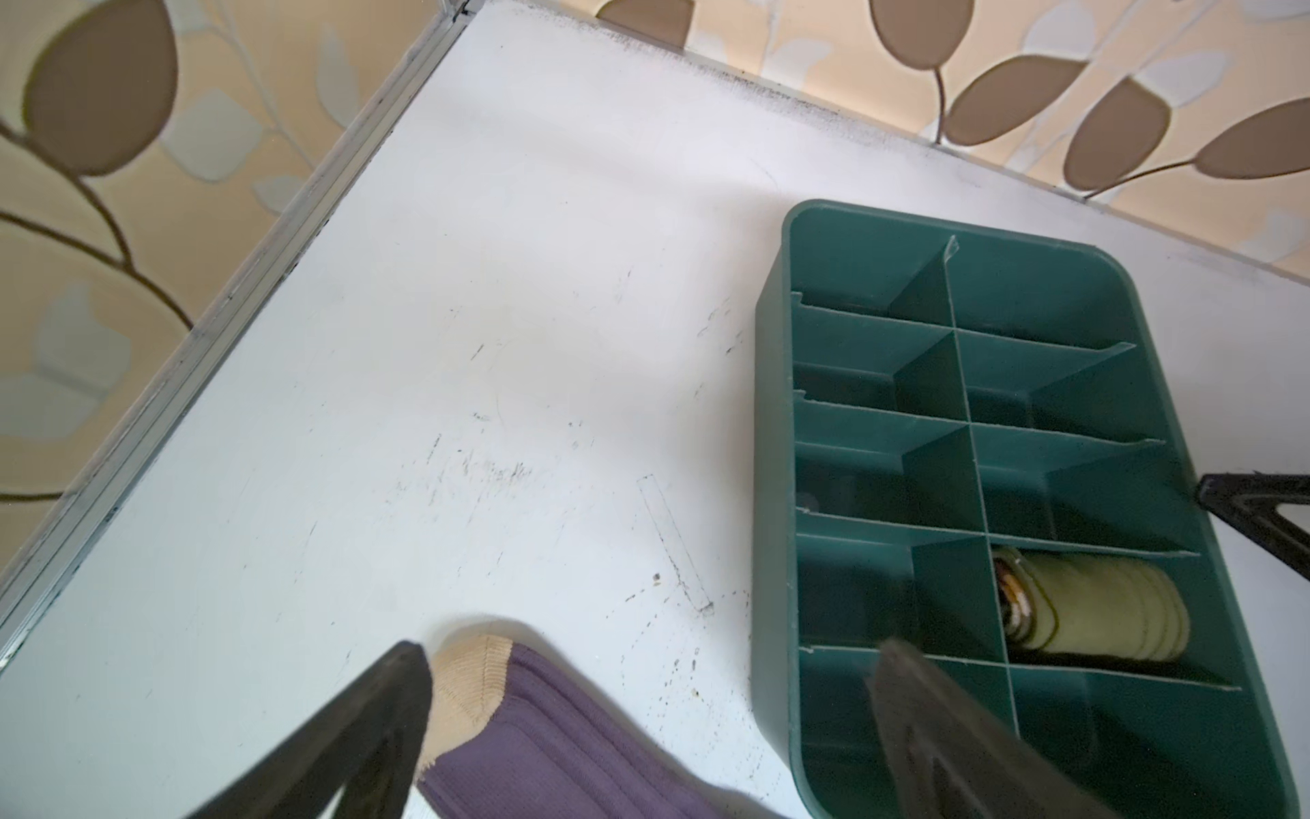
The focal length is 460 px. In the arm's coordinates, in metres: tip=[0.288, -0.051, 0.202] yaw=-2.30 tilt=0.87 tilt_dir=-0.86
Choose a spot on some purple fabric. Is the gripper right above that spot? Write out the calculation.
Purple fabric: pixel (552, 763)
Spot straight below the gripper: (601, 634)
Error right in the image ≈ -0.024 m
Error up in the image ≈ -0.056 m
Image right, in the arm's axes = (cos(yaw), sin(yaw)) = (cos(-2.30), sin(-2.30)) = (-0.666, -0.746)
Image up, in the arm's axes = (-sin(yaw), cos(yaw)) = (0.746, -0.666)
Move = error right × image right + error up × image up = -0.024 × (-0.666, -0.746) + (-0.056) × (0.746, -0.666) = (-0.026, 0.055) m
Target = tip + move = (0.288, -0.051) + (-0.026, 0.055) = (0.262, 0.004) m
Distance to move = √((-0.026)² + 0.055²) = 0.061 m
Lined up (within 0.02 m)? 0.061 ≥ 0.02, so no
